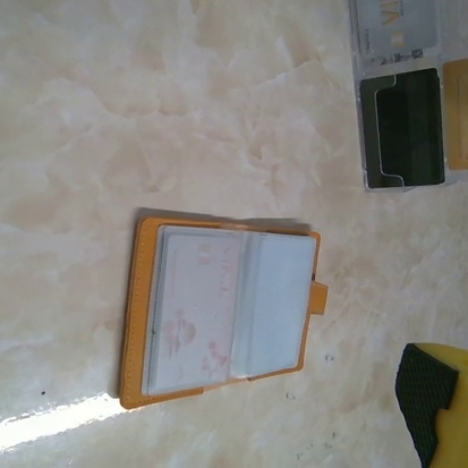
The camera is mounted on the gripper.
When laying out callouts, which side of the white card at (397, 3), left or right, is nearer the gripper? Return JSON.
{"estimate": "left"}

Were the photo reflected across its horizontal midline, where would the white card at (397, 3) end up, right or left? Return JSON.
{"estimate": "right"}

